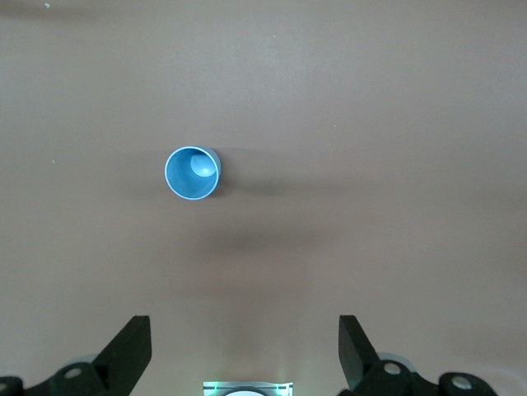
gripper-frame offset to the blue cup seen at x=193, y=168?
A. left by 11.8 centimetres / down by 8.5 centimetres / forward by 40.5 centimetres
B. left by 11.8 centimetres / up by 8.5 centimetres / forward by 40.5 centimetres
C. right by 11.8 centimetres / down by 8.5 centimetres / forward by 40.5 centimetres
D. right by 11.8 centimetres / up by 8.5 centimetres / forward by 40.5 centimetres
B

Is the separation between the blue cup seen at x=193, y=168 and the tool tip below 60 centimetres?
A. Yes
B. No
A

